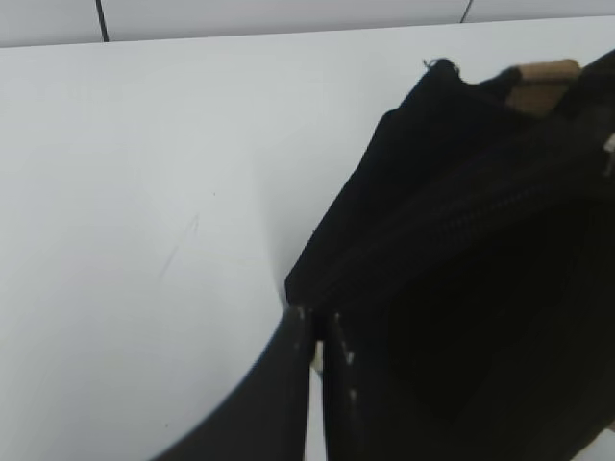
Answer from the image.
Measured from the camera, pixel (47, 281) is 11.2in away.
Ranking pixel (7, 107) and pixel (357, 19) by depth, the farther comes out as pixel (357, 19).
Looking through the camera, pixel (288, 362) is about 3.5in away.
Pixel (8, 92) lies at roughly 14.4in from the camera.
